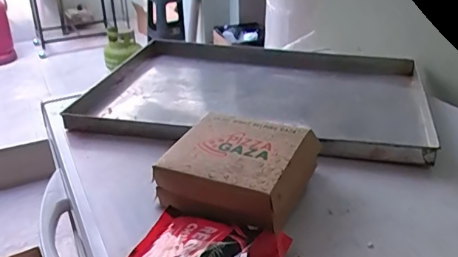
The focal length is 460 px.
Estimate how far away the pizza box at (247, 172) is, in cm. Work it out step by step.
Edge pixels: (153, 164), (302, 195)
Actual size ≈ 19.5 cm
Size in pixels = sqrt((302 - 153)^2 + (195 - 164)^2) = 152 px
Depth = focal length * actual size / size in pixels = 460 * 19.5 / 152 = 59.0 cm
